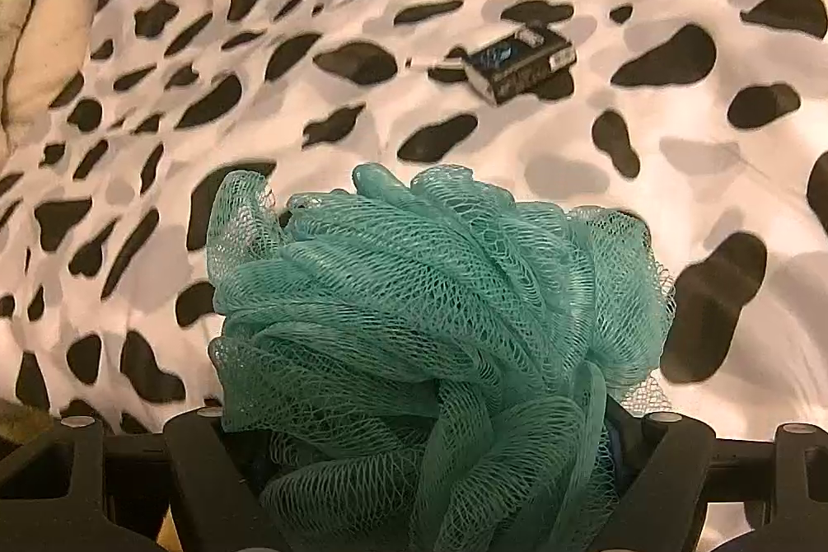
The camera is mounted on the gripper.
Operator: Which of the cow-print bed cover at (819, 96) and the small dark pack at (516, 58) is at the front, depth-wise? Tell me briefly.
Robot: The cow-print bed cover.
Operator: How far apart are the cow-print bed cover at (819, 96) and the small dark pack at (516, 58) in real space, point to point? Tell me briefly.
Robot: I get 0.214 metres.
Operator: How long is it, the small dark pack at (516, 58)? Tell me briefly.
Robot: Around 0.079 metres, longest side.
